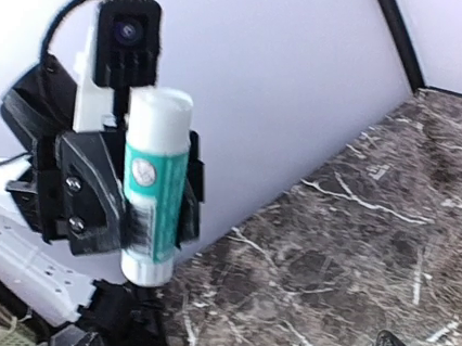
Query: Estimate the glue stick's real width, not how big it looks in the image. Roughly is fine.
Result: I'd say 2 centimetres.
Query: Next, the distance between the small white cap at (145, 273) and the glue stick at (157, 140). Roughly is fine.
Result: Close to 6 centimetres.
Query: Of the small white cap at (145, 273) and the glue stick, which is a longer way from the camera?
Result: the small white cap
